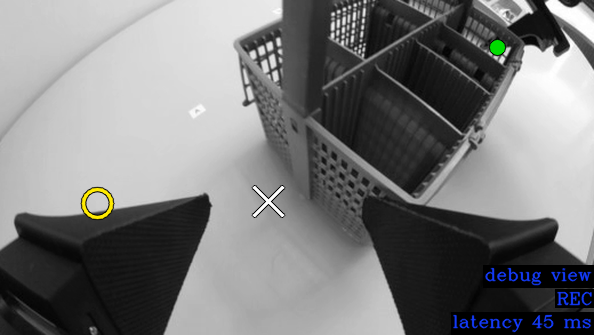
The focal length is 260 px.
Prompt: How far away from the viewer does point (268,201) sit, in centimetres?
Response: 22.8 cm

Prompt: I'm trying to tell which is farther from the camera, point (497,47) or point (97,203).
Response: point (97,203)

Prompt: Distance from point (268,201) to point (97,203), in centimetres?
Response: 20.2 cm

